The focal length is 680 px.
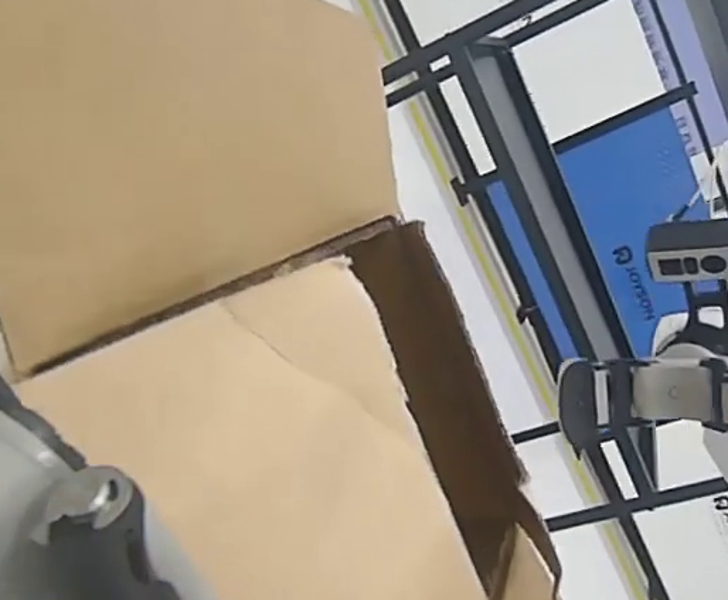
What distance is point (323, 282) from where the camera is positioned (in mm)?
248

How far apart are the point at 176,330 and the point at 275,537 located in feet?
0.227

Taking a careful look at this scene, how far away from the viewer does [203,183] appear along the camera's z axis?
0.841 ft

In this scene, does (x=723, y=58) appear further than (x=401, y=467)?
Yes

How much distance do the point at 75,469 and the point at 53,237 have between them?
0.113 m

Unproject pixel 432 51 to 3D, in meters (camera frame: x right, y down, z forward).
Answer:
(0.093, -0.340, 0.927)

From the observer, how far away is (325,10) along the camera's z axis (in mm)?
344

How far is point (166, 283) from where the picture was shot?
24.0 centimetres

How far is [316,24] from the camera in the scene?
33.6cm

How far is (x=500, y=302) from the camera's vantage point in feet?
10.858

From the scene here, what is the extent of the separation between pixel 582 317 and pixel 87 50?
0.919 metres

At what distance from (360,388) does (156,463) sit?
8.0 cm

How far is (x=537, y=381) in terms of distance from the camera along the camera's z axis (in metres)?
3.191

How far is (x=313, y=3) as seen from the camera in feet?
1.092

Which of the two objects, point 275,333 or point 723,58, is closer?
point 275,333

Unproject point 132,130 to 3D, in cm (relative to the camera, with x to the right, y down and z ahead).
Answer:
(-7.0, -5.2, 22.2)

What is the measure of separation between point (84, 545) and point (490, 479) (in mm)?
412

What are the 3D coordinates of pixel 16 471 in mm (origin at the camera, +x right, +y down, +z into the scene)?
(-43, 21, 91)

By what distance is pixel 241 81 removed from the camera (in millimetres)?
276

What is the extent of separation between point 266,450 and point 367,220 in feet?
0.690
